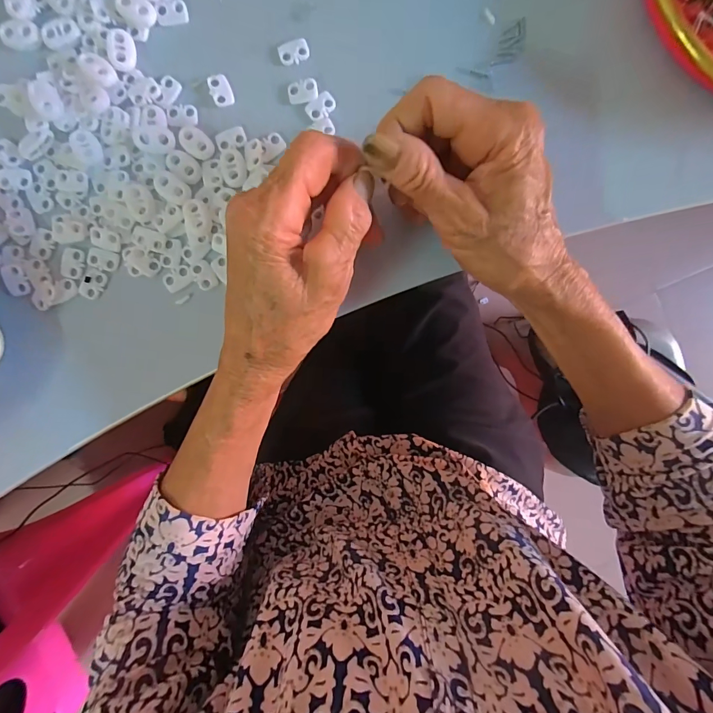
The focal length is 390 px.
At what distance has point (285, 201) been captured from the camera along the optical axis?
0.541ft

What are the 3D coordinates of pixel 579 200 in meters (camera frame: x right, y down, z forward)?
(0.143, -0.100, 0.247)

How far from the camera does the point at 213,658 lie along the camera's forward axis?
0.779ft

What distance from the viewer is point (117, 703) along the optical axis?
0.633 feet

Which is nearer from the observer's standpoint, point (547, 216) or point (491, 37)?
point (547, 216)

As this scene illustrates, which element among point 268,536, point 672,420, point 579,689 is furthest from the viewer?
point 268,536

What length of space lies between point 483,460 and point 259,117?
1.092ft

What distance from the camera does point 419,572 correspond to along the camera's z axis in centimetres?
25.7

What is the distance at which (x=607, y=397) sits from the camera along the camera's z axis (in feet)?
0.759

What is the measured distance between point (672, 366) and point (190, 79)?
2.567 ft

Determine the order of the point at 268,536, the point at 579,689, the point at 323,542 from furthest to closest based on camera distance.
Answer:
the point at 268,536 → the point at 323,542 → the point at 579,689

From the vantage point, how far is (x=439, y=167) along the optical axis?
0.178 m

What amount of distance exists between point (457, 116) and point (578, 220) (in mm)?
126

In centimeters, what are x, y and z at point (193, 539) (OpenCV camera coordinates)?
(-10.0, 11.2, 23.6)

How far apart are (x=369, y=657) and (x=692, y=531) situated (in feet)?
0.677

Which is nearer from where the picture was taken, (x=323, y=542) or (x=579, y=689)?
(x=579, y=689)

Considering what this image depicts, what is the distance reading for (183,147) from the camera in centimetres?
23.2

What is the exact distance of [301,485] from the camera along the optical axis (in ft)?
1.163

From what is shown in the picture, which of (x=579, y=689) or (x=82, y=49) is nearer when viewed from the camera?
(x=579, y=689)

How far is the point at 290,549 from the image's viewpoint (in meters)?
0.317

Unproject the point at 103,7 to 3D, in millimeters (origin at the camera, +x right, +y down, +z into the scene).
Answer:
(-147, -203, 224)

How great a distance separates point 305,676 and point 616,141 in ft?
1.127

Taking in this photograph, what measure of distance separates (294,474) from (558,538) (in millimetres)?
271
